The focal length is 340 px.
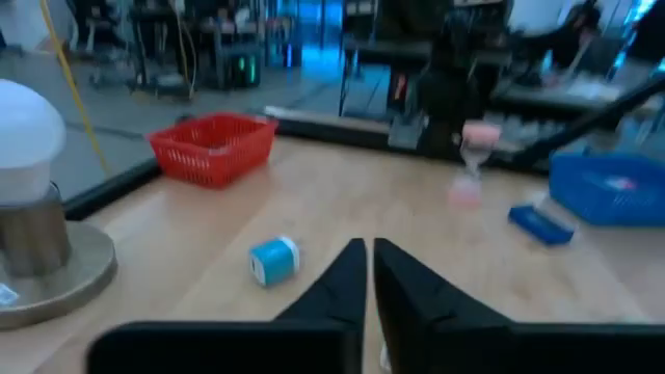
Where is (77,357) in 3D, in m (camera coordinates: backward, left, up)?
(-0.211, 0.163, -0.106)

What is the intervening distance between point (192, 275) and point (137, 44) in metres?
4.21

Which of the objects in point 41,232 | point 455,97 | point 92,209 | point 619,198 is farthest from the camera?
point 455,97

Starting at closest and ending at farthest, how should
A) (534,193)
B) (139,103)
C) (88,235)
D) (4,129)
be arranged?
(4,129) → (88,235) → (534,193) → (139,103)

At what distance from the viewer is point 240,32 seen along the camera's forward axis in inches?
153.94

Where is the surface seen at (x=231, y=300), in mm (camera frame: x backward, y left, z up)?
(-264, 82, -87)

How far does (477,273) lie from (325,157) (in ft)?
1.00

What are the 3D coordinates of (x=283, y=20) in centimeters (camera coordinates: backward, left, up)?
(-432.0, 67.3, 219.7)

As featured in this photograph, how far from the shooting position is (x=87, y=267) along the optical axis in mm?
258

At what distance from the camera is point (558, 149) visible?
518mm

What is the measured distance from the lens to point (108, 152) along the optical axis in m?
2.47

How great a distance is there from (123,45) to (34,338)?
4450 mm

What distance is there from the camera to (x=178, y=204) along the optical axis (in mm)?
387

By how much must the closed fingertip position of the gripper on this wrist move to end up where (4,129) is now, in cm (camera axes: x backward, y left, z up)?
(-8.1, 19.9, 5.4)

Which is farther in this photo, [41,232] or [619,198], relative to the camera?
[619,198]

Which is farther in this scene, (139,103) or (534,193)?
(139,103)

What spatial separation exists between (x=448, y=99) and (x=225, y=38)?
3.95 m

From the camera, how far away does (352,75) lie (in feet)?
3.41

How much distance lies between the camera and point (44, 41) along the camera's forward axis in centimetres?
478.7

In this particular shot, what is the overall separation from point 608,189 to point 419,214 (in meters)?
0.22

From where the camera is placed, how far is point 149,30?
360.4 cm

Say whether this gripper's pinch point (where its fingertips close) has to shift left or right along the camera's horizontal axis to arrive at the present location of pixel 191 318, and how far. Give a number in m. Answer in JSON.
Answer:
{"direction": "left", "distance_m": 0.116}

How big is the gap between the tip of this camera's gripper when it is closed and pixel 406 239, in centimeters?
25.9

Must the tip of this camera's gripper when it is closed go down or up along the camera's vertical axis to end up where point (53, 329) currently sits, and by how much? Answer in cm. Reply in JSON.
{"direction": "down", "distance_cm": 7.6}

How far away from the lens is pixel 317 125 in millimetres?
647

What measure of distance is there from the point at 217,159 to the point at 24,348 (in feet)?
0.78

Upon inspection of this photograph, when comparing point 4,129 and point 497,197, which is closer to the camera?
point 4,129
